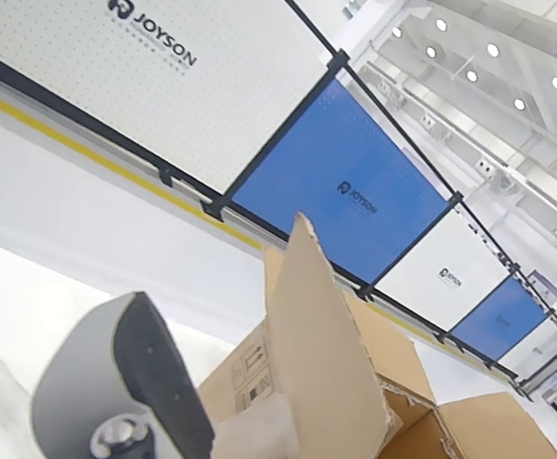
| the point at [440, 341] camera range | 421 centimetres |
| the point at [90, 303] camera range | 54 centimetres |
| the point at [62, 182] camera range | 196 centimetres |
